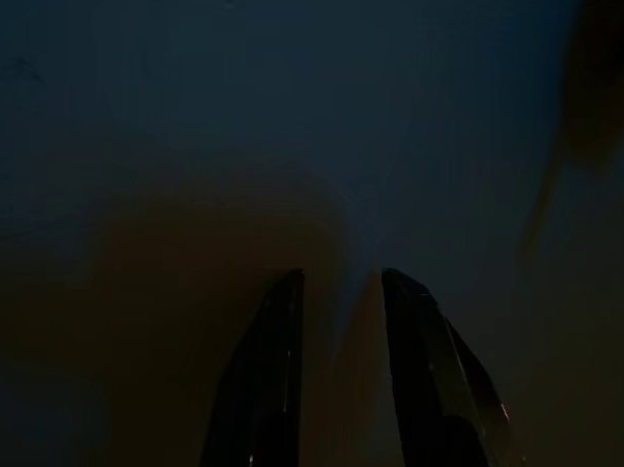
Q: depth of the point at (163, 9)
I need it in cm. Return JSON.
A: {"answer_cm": 8.5}
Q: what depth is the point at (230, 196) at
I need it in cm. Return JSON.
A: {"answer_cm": 9.8}
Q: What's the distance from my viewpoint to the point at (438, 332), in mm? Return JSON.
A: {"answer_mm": 77}
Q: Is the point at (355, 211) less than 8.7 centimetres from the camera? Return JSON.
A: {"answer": false}
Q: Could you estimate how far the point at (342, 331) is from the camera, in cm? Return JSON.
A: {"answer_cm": 11.5}
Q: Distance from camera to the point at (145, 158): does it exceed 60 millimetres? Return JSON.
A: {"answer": true}
